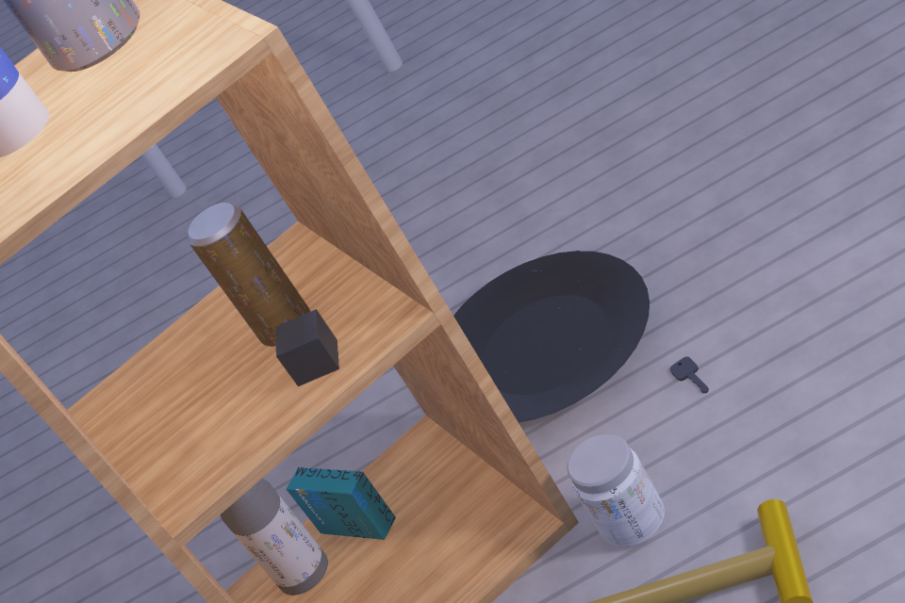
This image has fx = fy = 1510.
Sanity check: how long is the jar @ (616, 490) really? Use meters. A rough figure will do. ~0.1 metres
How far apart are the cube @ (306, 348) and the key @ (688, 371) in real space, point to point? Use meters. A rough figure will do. ~0.5 metres
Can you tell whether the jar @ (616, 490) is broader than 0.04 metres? yes
